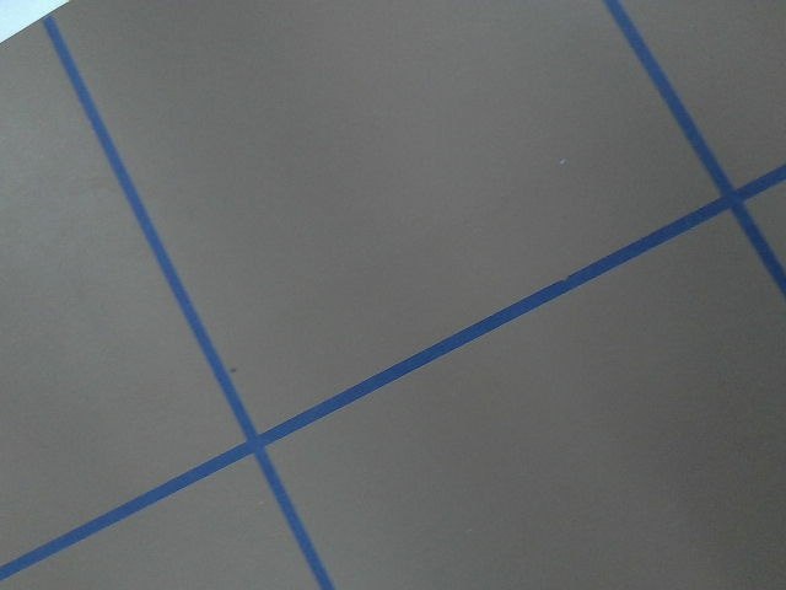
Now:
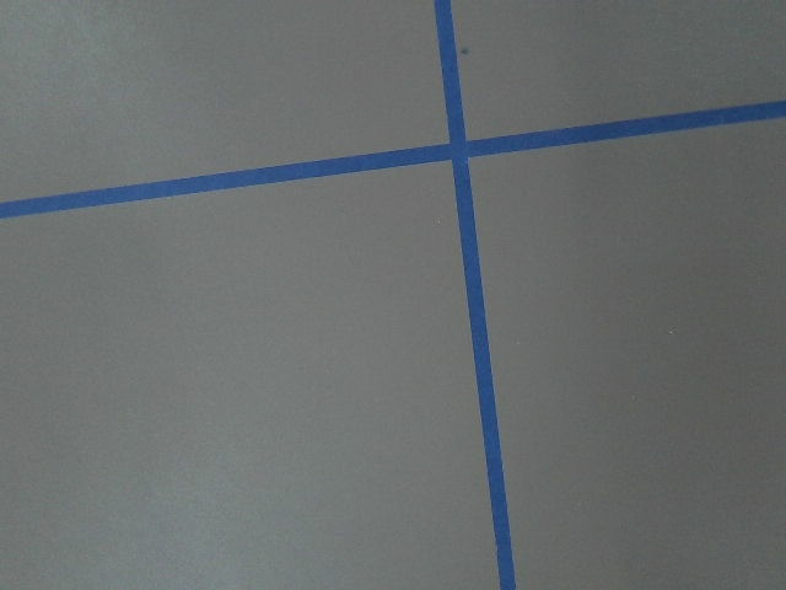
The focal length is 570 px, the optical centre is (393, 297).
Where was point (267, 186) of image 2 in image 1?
[125, 522]
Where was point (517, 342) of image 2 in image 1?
[356, 580]
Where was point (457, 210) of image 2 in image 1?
[271, 491]
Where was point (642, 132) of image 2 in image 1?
[386, 381]
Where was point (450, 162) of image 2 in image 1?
[252, 456]
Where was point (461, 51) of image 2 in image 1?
[230, 370]
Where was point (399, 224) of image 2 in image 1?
[232, 517]
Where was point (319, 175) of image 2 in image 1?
[160, 500]
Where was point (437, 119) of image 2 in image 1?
[232, 427]
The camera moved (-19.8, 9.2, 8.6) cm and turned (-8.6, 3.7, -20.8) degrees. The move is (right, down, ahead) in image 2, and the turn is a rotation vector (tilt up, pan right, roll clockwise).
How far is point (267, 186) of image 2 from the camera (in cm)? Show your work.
In image 1: (125, 522)
Lens distortion: small
Without the rotation = (125, 522) rotated by (8.6, -3.7, 20.8) degrees = (41, 322)
Shift in x = 41 - 267 = -226 px
Pixels from centre = 41 - 393 = -352 px
Depth = (focal length * move right - pixels from centre * move ahead) / shift = (570 * (-19.8) - (-352) * 8.6) / (-226) = (-11286 - (-3027.2)) / (-226) = -8258.8 / (-226) = 36.5 cm
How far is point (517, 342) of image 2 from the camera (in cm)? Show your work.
In image 1: (356, 580)
Lens distortion: small
Without the rotation = (356, 580) rotated by (8.6, -3.7, 20.8) degrees = (244, 448)
Shift in x = 244 - 517 = -273 px
Pixels from centre = 244 - 393 = -149 px
Depth = (focal length * move right - pixels from centre * move ahead) / shift = (570 * (-19.8) - (-149) * 8.6) / (-273) = (-11286 - (-1281.4)) / (-273) = -10004.6 / (-273) = 36.6 cm
